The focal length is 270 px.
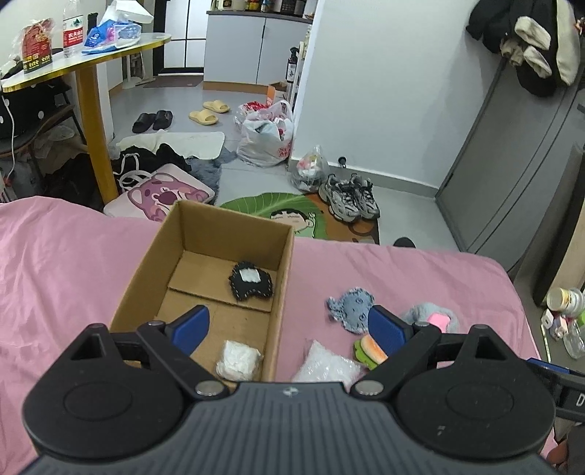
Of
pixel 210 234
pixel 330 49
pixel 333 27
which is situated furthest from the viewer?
pixel 330 49

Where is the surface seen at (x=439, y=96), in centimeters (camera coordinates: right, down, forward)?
(72.3, -71.2, 102.1)

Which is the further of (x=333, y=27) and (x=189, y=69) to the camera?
(x=189, y=69)

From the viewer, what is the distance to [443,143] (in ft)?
3.969

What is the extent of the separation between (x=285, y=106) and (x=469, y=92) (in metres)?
0.969

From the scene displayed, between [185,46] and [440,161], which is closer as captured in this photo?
[440,161]

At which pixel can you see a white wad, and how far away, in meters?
[238,360], 0.259 meters

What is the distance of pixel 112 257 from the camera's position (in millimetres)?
349

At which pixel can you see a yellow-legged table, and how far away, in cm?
(93, 121), 64.9 cm

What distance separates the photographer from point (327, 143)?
1.271 m

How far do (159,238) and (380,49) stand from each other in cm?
116.6

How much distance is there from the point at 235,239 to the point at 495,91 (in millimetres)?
1442

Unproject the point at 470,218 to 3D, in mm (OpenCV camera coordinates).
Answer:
(925, -130, 1161)

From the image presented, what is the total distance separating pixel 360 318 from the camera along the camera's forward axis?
34.2 centimetres

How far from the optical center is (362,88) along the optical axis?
105.2 cm

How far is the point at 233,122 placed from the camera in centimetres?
163.4

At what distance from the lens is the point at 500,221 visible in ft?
3.095

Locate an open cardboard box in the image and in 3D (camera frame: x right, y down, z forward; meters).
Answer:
(282,292), at (-0.007, 0.047, 0.258)

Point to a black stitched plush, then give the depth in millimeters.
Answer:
(251, 282), 338 millimeters

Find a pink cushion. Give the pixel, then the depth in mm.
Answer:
(165, 194), 957 mm

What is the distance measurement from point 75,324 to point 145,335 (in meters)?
0.313

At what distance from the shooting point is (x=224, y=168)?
1.301 metres
